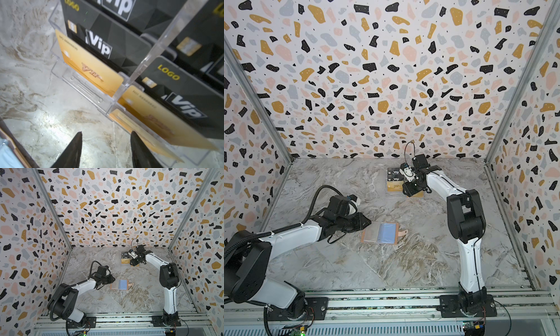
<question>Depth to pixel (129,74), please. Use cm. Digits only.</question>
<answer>9.5</answer>
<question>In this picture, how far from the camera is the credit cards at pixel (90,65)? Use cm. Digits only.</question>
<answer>10.2</answer>
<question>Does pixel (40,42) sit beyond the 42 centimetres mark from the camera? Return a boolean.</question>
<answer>False</answer>
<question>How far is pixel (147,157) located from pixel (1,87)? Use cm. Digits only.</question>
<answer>26.1</answer>
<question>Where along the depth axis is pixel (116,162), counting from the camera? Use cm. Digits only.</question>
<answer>15.3</answer>
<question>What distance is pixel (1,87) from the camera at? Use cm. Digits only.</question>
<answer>16.8</answer>
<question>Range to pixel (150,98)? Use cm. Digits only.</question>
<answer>8.6</answer>
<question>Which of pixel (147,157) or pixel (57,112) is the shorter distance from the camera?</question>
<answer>pixel (147,157)</answer>
